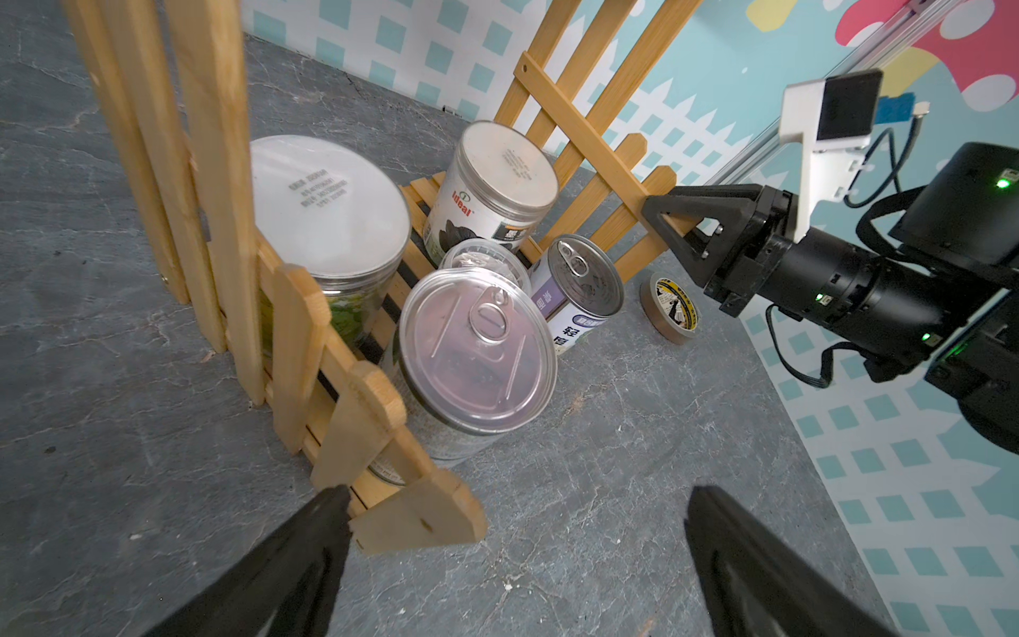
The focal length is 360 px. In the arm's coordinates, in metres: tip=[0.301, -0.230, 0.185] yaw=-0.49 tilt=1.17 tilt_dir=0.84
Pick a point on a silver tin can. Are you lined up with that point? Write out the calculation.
Silver tin can: pixel (468, 359)
Spot straight below the gripper: (376, 555)
Offset right in the picture: about -0.004 m
Offset up in the picture: about 0.058 m
Picture right, in the arm's axes = (cos(yaw), sin(yaw)) = (cos(-0.49), sin(-0.49)) = (0.882, -0.471)
Picture up, in the arm's axes = (-sin(yaw), cos(yaw)) = (0.471, 0.882)
Move = offset right * picture right + offset up * picture up = -0.004 * (0.882, -0.471) + 0.058 * (0.471, 0.882) = (0.024, 0.053) m
New position = tip + move = (0.301, -0.230) + (0.024, 0.053) = (0.325, -0.177) m
Distance to move = sqrt(0.024^2 + 0.053^2) = 0.058 m
Lined up (within 0.02 m)? 0.058 >= 0.02, so no
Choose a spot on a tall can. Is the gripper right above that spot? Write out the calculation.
Tall can: pixel (500, 187)
Spot straight below the gripper: (376, 555)
Offset right in the picture: about 0.016 m
Offset up in the picture: about 0.199 m
Picture right, in the arm's axes = (cos(yaw), sin(yaw)) = (cos(-0.49), sin(-0.49)) = (0.882, -0.471)
Picture up, in the arm's axes = (-sin(yaw), cos(yaw)) = (0.471, 0.882)
Move = offset right * picture right + offset up * picture up = 0.016 * (0.882, -0.471) + 0.199 * (0.471, 0.882) = (0.108, 0.168) m
New position = tip + move = (0.301, -0.230) + (0.108, 0.168) = (0.409, -0.062) m
Distance to move = sqrt(0.108^2 + 0.168^2) = 0.200 m
Lined up (within 0.02 m)? 0.200 >= 0.02, so no
